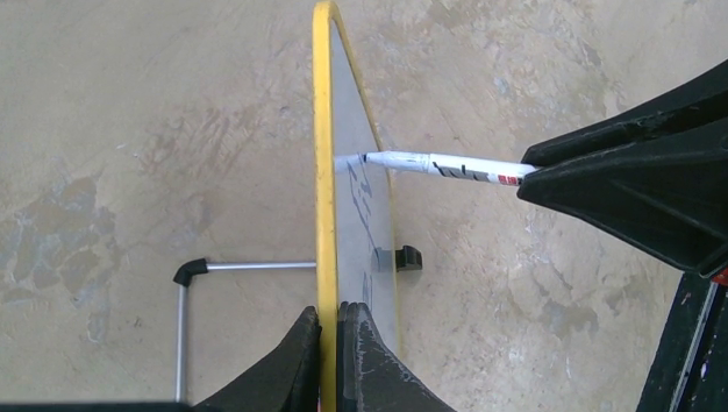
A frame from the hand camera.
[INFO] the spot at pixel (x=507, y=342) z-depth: 36.5 cm
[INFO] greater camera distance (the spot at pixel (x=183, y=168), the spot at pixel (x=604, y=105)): the spot at pixel (x=604, y=105)
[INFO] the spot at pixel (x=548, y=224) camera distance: 39.5 cm
